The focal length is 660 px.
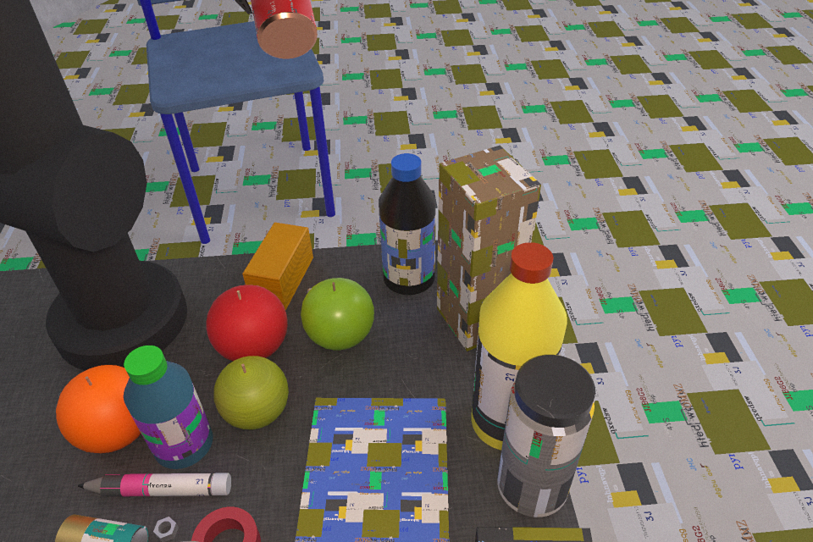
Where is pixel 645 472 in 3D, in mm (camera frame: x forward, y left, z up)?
(1387, -504, -424)

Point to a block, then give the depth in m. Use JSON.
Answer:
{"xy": [280, 261], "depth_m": 0.711}

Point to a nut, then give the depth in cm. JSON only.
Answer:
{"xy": [163, 524], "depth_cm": 55.0}

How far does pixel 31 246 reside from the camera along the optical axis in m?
1.947

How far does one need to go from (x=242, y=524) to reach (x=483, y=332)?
25.0cm

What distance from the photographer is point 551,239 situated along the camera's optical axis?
1921 millimetres

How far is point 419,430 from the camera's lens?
59.6 centimetres

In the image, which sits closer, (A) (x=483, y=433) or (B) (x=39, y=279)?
(A) (x=483, y=433)

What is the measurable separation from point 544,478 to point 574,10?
9.783ft

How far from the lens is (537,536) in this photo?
1.681 feet

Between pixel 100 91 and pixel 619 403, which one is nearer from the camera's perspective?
pixel 619 403

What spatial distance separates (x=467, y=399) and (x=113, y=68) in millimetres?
2650

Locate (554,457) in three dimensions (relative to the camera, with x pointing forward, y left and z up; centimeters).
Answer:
(48.0, -10.8, -13.6)

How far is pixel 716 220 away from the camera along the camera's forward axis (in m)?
1.965

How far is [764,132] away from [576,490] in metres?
1.602

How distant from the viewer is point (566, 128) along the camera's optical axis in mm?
2344

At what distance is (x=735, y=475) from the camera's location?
1.377m

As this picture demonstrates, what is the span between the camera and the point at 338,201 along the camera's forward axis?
207.1 centimetres

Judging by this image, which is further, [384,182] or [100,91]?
[100,91]
